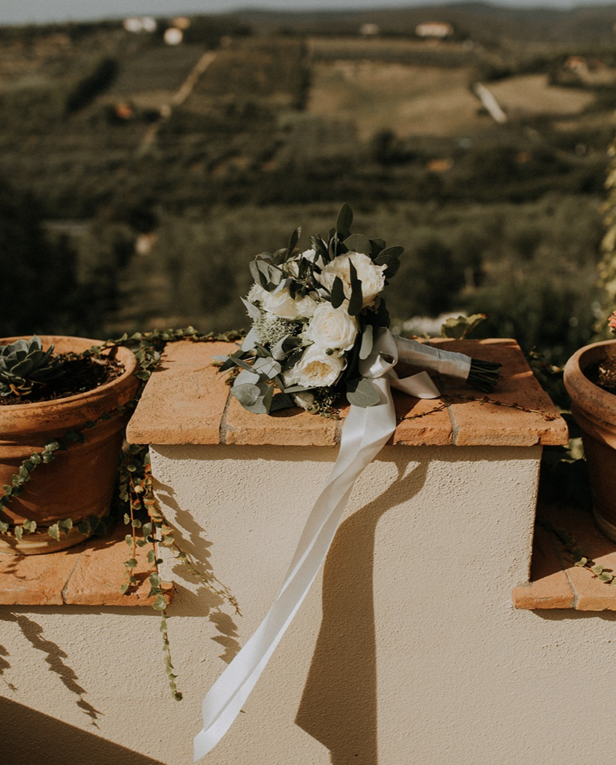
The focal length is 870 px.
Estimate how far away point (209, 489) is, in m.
1.288
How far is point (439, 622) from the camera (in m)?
1.367
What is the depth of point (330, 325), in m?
1.195
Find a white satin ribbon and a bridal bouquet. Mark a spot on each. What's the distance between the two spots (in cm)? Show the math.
White satin ribbon: at (323, 521), depth ≈ 125.2 cm
Bridal bouquet: at (309, 373), depth ≈ 123.4 cm
Difference in the image plane ≈ 21.3 cm
Depth difference = 125.2 - 123.4 = 1.8 cm
Distance = √(difference in the image plane² + depth difference²) = √(21.3² + 1.8²) = 21.4 cm
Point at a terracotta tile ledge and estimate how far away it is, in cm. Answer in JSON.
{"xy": [421, 422], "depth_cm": 124.0}
